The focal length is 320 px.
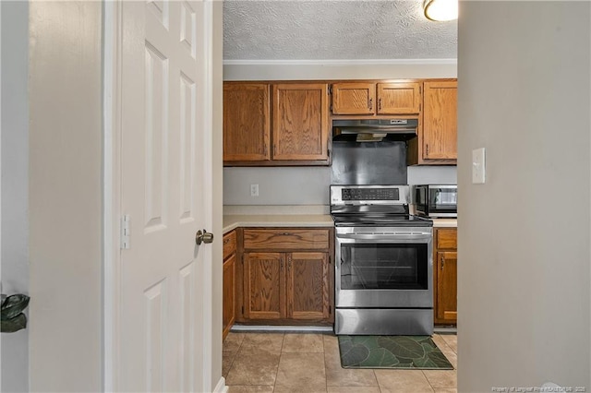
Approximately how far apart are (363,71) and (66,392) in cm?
306

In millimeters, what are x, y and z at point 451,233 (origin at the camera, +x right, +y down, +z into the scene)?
(1214, 292, 2512)

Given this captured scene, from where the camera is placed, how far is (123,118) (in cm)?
83

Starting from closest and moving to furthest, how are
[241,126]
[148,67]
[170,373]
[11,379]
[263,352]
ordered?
1. [11,379]
2. [148,67]
3. [170,373]
4. [263,352]
5. [241,126]

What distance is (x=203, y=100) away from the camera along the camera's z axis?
143 centimetres

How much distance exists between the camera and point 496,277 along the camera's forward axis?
0.93 m

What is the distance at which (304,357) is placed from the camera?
84.9 inches

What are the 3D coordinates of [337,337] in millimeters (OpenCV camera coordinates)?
(322, 1079, 2467)

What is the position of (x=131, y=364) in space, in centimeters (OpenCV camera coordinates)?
(-45, 46, 88)

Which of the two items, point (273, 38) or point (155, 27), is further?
point (273, 38)

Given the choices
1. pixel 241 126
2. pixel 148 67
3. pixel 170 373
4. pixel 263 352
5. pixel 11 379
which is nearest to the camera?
pixel 11 379

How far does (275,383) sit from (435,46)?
284 cm

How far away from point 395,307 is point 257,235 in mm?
1202

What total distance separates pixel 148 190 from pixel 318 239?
1730 mm

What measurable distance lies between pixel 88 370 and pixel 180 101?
884 mm

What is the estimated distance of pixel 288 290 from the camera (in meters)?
2.55

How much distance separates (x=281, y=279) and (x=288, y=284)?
73 millimetres

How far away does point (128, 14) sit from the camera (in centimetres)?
83

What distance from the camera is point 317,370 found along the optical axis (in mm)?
1996

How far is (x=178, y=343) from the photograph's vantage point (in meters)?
1.21

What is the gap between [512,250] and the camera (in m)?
0.84

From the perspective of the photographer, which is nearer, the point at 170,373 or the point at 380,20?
the point at 170,373

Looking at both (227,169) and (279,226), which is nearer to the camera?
(279,226)
